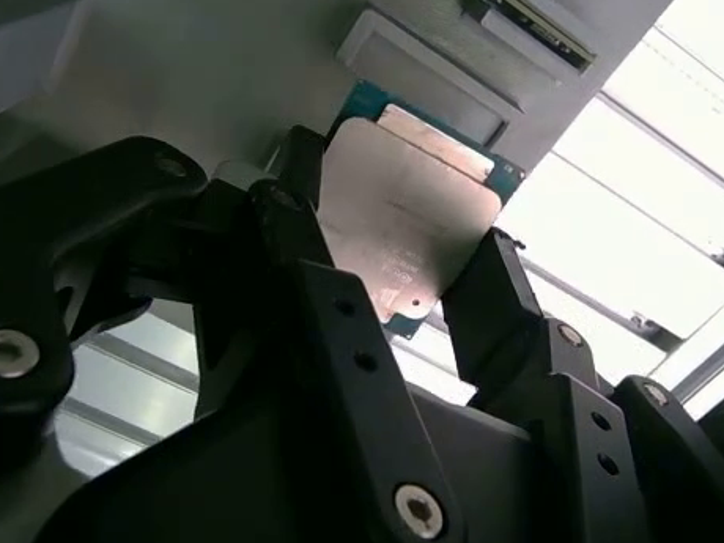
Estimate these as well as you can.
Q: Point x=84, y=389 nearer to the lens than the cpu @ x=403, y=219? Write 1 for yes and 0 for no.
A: 0
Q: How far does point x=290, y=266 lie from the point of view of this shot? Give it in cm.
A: 9.0 cm from the camera.
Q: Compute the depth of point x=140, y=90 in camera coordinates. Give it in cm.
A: Depth: 18.8 cm.
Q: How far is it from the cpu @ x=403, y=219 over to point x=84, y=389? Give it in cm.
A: My estimate is 18.0 cm.
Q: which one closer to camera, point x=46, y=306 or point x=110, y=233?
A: Point x=46, y=306 is closer.
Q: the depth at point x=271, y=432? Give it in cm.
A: 7.4 cm, roughly.
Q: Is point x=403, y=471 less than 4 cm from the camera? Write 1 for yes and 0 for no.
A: 0
